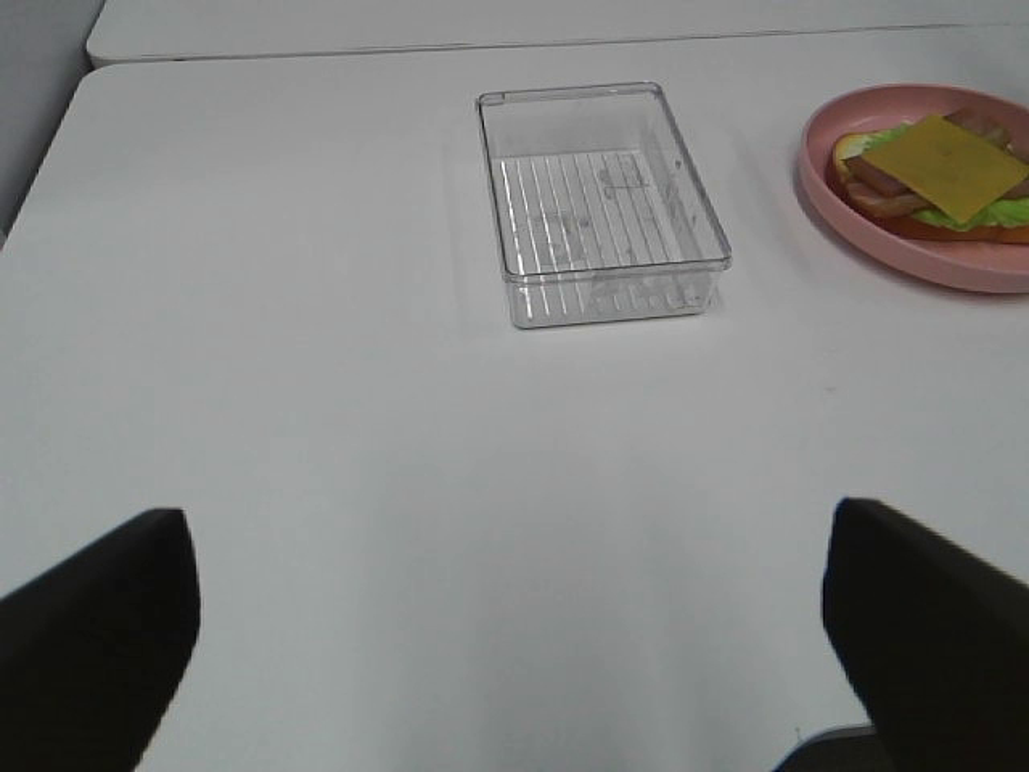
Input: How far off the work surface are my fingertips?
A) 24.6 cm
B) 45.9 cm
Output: A) 24.6 cm
